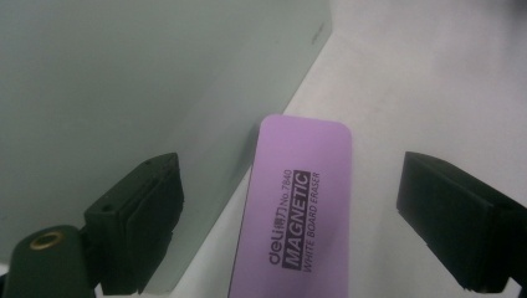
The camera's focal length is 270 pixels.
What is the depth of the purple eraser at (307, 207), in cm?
13.1
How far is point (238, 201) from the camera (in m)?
0.161
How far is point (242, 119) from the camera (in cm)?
15.1
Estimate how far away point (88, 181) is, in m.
0.076
